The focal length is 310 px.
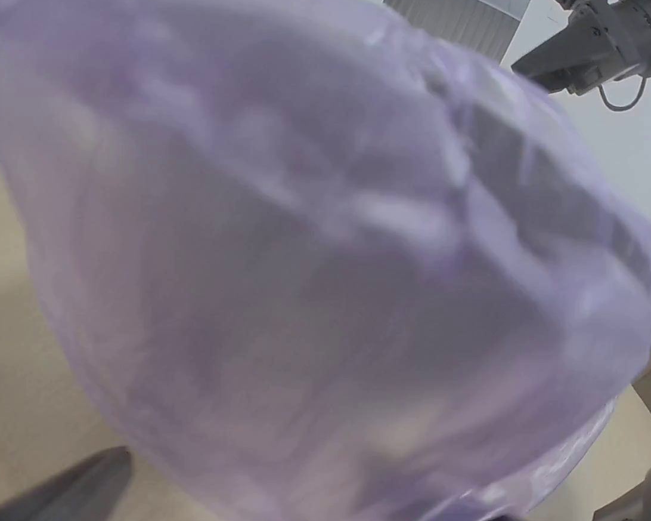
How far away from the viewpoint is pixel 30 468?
0.11 m

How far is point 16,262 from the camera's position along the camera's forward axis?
0.705 ft

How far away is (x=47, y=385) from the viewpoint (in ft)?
0.52

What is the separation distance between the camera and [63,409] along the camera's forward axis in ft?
0.50

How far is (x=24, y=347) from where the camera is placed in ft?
0.54

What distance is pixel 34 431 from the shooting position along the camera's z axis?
0.13 meters

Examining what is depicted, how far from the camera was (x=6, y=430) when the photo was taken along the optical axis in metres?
0.12

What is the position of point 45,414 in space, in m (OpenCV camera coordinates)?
(-0.194, 0.108, 0.142)

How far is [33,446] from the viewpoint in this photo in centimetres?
12.2

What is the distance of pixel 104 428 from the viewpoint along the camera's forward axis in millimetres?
161

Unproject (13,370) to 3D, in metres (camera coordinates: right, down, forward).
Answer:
(-0.234, 0.080, 0.148)
